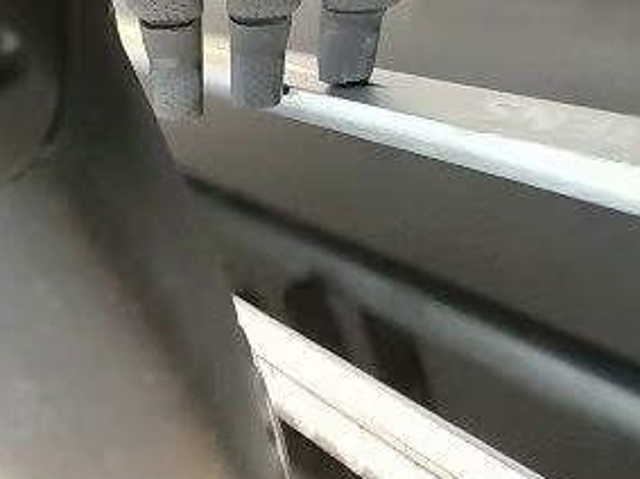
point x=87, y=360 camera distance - 2.7 inches
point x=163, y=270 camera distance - 2.8 inches
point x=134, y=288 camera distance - 2.6 inches
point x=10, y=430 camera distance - 2.8 inches
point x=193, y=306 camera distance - 3.0 inches
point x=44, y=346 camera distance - 2.6 inches
